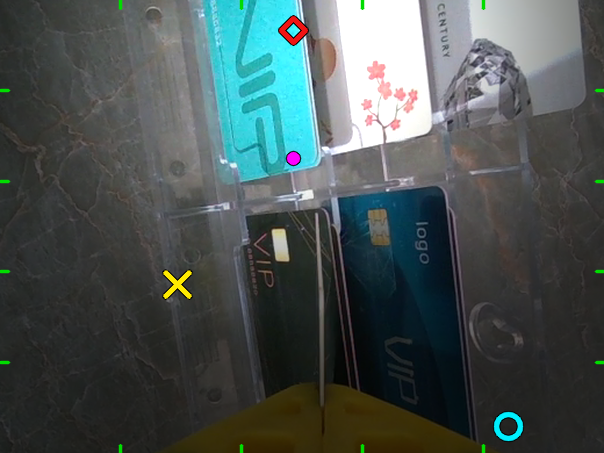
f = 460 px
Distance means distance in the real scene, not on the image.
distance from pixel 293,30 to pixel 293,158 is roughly 4 cm
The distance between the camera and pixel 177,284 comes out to 19 cm.
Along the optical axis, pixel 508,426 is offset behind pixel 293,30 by 10 cm.
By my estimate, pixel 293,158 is 14 cm from the camera.
